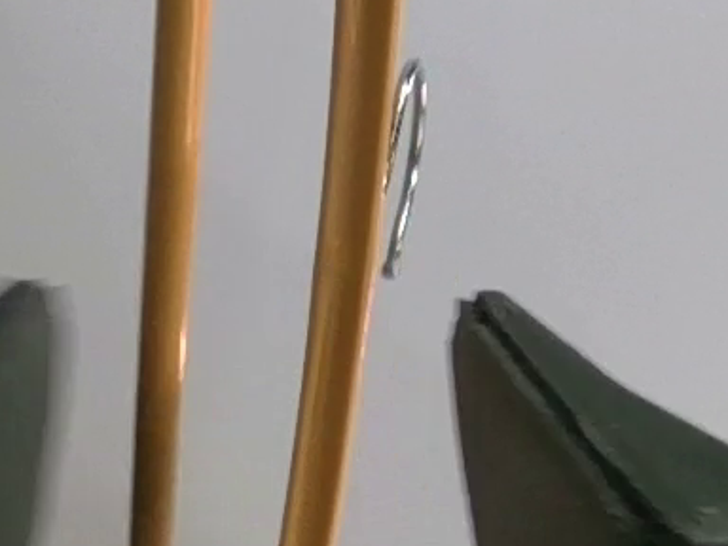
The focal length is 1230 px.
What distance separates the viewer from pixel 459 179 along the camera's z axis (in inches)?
30.38

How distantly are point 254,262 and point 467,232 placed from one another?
0.134 metres

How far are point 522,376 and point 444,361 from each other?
2.170 ft

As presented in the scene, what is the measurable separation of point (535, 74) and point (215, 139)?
0.207 m

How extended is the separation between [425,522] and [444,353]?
103 mm

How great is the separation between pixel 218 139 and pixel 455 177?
0.492 ft

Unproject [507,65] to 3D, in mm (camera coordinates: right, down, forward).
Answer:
(89, -132, 776)

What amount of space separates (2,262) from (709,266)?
1.452 feet

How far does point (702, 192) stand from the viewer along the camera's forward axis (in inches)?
31.46

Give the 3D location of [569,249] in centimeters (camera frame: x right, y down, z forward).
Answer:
(12.7, -1.7, 78.5)

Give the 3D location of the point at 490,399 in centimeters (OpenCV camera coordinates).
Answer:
(1.2, 1.2, 12.7)

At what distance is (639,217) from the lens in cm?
79.3

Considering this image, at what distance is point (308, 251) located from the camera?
753 mm

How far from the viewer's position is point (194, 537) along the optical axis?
744mm

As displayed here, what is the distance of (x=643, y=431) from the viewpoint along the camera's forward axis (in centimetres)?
9.9

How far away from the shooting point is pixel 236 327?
0.747 meters

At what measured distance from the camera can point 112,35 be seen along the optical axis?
2.397 ft

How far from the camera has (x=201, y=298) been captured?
74.3cm
